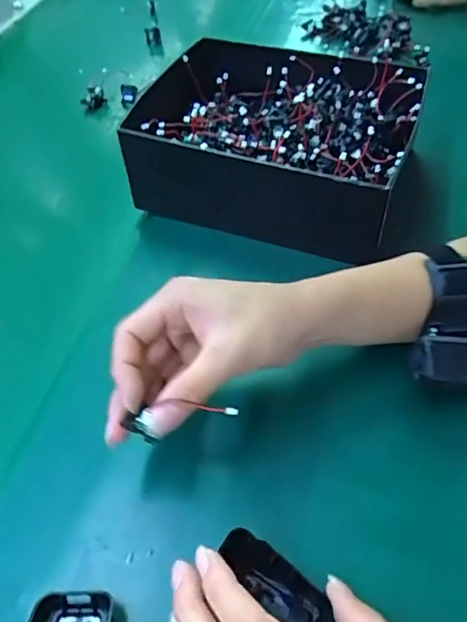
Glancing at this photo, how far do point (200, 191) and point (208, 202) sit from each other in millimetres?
11

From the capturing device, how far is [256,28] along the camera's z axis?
0.78 meters

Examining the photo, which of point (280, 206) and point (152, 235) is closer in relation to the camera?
point (280, 206)

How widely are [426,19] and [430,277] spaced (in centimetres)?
59.9

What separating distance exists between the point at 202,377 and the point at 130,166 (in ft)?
0.82

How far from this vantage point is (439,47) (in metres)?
0.80

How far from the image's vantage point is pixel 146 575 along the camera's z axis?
12.31 inches

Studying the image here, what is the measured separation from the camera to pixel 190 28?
0.85 m

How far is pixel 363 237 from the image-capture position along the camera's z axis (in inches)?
17.13

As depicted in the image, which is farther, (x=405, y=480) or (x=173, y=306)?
(x=405, y=480)

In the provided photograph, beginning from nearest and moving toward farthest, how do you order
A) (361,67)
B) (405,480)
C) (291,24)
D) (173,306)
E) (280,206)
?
1. (173,306)
2. (405,480)
3. (280,206)
4. (361,67)
5. (291,24)

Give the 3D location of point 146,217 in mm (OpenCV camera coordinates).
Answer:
(-86, -92, 524)

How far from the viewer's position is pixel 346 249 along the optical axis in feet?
1.48

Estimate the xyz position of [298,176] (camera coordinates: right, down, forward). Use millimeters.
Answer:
(50, -102, 404)

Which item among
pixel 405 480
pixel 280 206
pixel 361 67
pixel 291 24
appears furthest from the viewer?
pixel 291 24

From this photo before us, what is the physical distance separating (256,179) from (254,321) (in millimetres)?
157

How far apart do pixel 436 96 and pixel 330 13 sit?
0.770 feet

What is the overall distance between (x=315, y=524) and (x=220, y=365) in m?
0.12

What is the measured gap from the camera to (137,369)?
0.31 metres

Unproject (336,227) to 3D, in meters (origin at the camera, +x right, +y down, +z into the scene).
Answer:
(0.084, -0.069, 0.434)

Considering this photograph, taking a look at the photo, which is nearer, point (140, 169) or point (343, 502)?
point (343, 502)

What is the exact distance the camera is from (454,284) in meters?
0.34

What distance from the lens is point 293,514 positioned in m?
0.34
